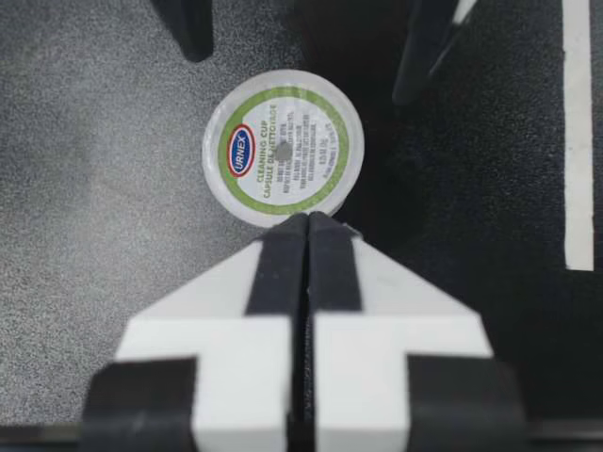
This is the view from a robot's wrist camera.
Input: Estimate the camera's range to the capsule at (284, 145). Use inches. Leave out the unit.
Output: 7.4
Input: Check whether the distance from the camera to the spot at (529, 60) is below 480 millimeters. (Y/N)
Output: Y
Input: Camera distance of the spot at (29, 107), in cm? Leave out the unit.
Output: 24.3
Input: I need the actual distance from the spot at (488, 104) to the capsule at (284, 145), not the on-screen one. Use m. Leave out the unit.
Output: 0.081
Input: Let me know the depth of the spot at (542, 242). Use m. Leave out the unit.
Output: 0.205
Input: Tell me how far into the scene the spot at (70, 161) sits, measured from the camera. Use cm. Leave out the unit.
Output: 23.6
